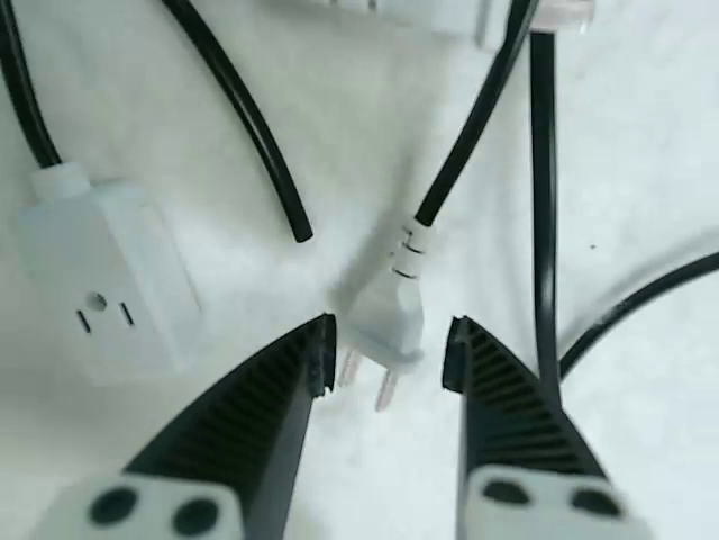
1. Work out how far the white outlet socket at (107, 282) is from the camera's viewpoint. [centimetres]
Maybe 12.0 cm.
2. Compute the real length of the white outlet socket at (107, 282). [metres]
I'd put the white outlet socket at (107, 282) at 0.056 m.
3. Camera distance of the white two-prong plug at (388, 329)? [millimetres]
Maybe 137 mm.
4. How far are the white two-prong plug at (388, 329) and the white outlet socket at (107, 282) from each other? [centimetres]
7.0 cm or so.
